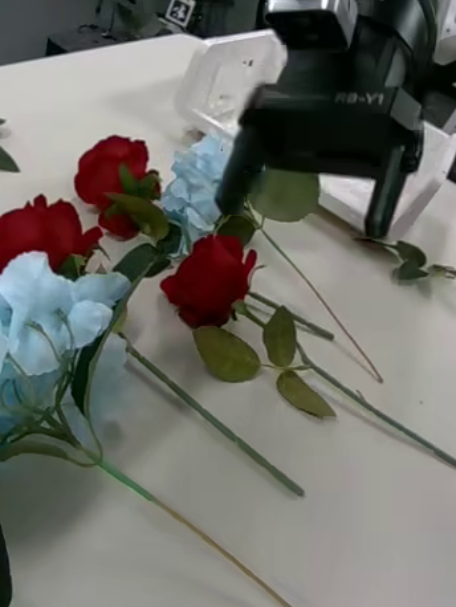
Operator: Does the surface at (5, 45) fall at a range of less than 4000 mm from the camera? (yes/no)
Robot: Yes
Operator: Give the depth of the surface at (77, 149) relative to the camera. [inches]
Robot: Roughly 23.8 in
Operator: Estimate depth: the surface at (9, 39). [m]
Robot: Roughly 2.694 m
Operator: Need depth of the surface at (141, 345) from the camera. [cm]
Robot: Roughly 43.1 cm
